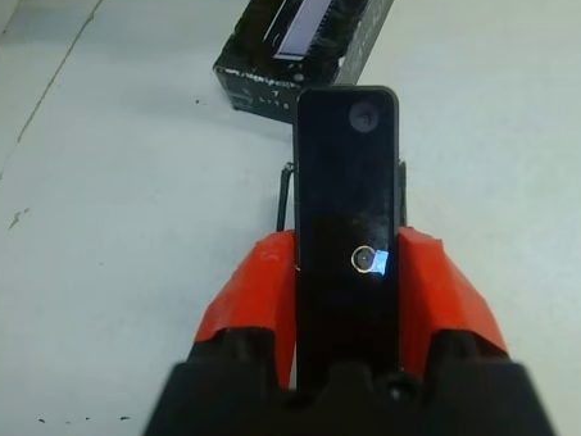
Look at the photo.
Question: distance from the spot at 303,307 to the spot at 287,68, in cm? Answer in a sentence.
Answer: That's roughly 11 cm.

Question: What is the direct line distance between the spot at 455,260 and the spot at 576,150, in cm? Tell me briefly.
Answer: roughly 7 cm

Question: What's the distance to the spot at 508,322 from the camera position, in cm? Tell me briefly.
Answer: Roughly 13 cm from the viewpoint.

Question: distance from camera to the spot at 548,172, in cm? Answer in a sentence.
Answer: Its depth is about 15 cm.

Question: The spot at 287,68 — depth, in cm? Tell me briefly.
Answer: Looks like 17 cm.

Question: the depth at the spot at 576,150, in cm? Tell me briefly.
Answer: 15 cm from the camera.

